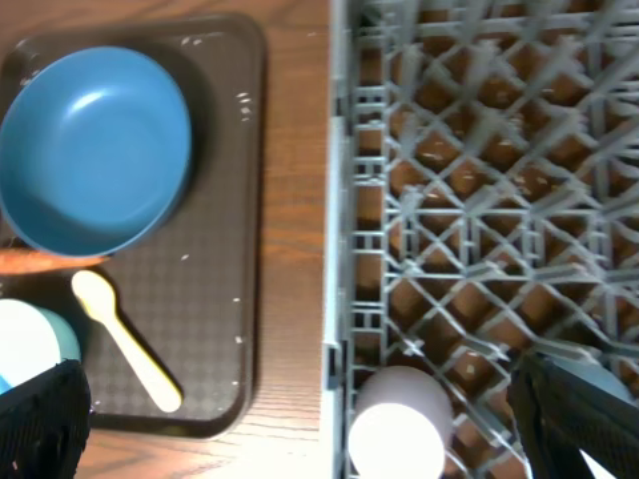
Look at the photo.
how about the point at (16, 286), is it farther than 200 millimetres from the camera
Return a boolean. true
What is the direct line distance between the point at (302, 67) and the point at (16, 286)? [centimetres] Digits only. 36.8
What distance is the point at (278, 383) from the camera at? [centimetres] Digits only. 38.4
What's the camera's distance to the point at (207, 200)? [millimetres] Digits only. 413
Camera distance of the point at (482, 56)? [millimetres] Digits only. 323
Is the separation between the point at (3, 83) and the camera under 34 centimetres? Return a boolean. false
